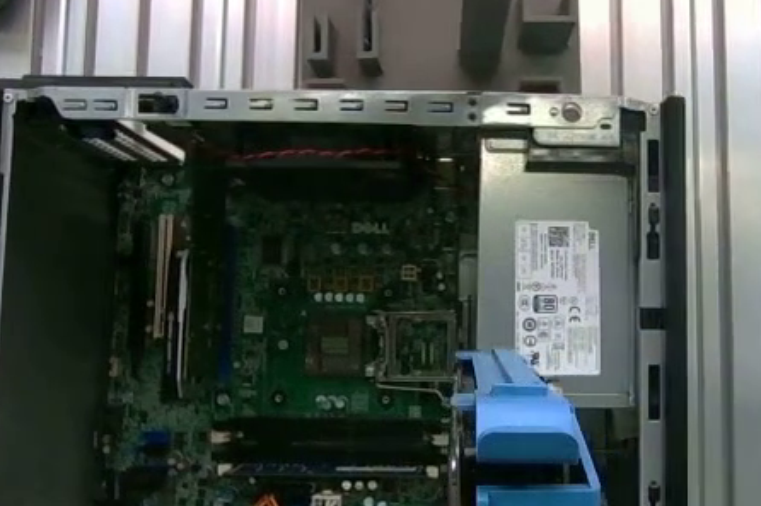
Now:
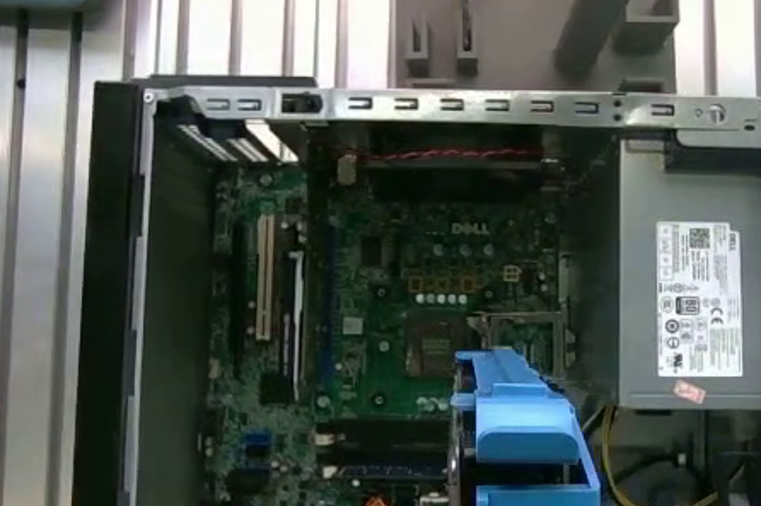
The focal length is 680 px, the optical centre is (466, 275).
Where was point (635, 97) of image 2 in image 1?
[491, 97]
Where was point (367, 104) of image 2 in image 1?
[223, 105]
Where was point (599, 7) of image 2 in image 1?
[480, 7]
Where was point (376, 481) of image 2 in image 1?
[271, 478]
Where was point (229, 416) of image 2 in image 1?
[129, 414]
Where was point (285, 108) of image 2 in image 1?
[142, 108]
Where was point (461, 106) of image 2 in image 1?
[315, 106]
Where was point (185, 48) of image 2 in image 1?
[92, 47]
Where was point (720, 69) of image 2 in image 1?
[629, 65]
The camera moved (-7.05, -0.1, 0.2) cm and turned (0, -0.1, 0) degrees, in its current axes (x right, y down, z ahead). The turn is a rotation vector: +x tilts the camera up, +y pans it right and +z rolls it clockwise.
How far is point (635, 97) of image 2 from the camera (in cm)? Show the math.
In image 1: (491, 97)
Lens distortion: small
Corrected for the turn = (491, 97) rotated by (0, 0.1, 0) degrees = (492, 97)
Parallax in x = 492 - 635 = -143 px
Pixels from centre = 492 - 466 = 26 px
Depth = (focal length * move right - pixels from centre * move ahead) / parallax = (680 * (-7.05) - 26 * 0.2) / (-143) = (-4794 - 5.2) / (-143) = -4799.2 / (-143) = 33.6 cm
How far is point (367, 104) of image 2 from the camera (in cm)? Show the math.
In image 1: (223, 105)
Lens distortion: small
Corrected for the turn = (223, 105) rotated by (0, 0.1, 0) degrees = (224, 105)
Parallax in x = 224 - 367 = -143 px
Pixels from centre = 224 - 466 = -242 px
Depth = (focal length * move right - pixels from centre * move ahead) / parallax = (680 * (-7.05) - (-242) * 0.2) / (-143) = (-4794 - (-48.4)) / (-143) = -4745.6 / (-143) = 33.2 cm
